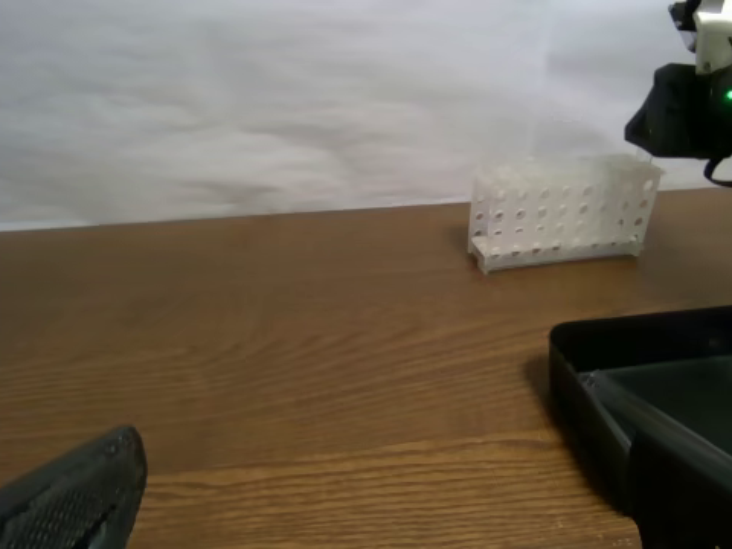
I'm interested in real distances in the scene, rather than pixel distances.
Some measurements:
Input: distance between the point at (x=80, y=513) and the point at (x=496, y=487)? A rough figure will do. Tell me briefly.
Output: ~25 centimetres
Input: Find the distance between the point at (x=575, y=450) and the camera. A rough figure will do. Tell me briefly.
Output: Close to 30 centimetres.
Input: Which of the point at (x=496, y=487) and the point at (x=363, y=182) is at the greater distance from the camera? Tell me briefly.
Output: Farther: the point at (x=363, y=182)
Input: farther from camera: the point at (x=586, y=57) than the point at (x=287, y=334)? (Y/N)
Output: Y
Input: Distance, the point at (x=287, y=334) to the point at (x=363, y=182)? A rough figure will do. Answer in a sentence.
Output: They're about 27 centimetres apart.
